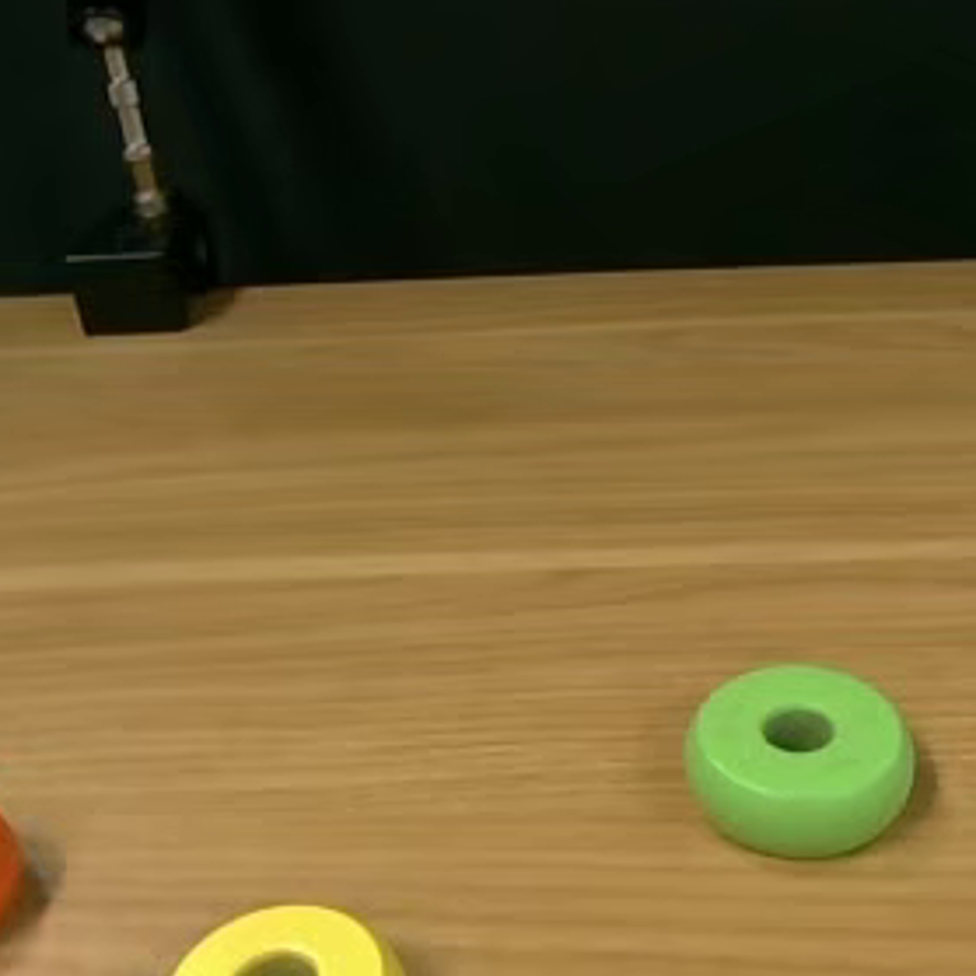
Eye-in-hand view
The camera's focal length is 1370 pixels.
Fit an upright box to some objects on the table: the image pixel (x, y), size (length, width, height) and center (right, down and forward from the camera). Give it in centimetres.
1. light green ring: [788, 760], [4.8, 4.7, 2.1], [7.1, 6.7, 30.7] cm

